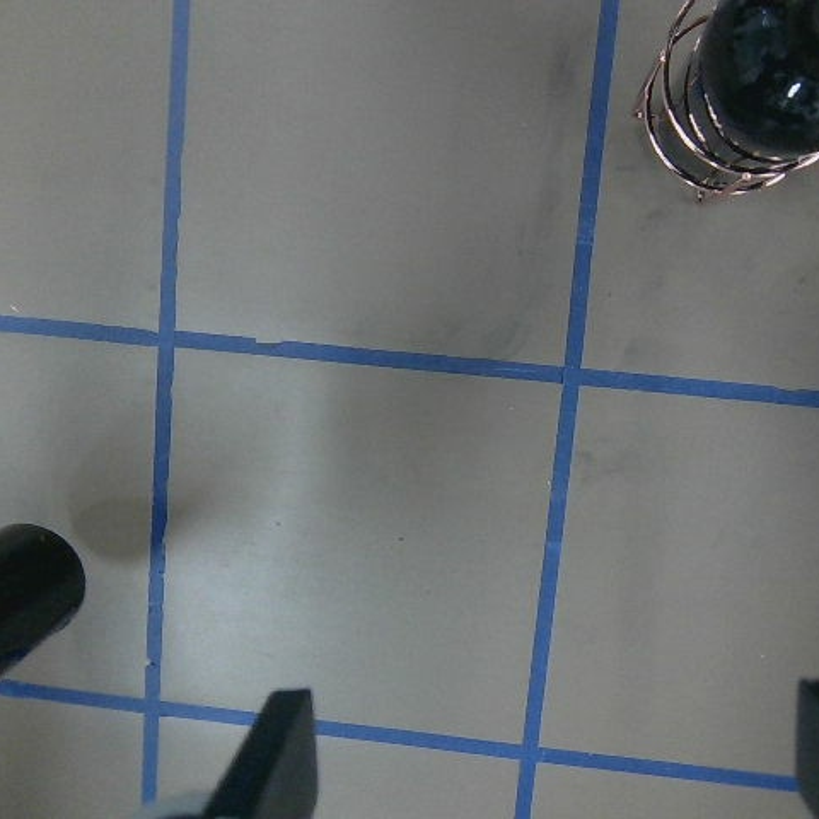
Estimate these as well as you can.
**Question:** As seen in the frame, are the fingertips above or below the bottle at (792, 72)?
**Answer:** In the frame, the fingertips are below the bottle at (792, 72).

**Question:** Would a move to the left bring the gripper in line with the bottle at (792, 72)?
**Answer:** No.

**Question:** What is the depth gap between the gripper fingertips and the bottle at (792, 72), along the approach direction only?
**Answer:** Looks like 4.9 inches.

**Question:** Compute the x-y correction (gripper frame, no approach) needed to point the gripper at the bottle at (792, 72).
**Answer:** Move 3.6 inches right and 6.4 inches up.

